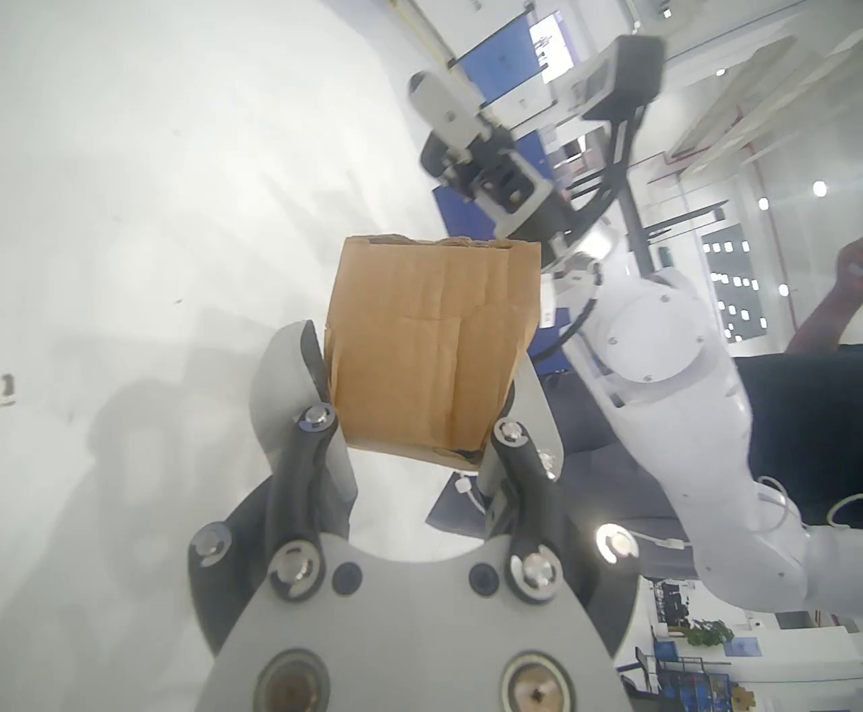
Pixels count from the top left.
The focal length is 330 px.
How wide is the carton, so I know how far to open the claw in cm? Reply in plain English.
Approximately 6.9 centimetres.
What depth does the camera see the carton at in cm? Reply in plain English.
Somewhere near 11.3 centimetres.
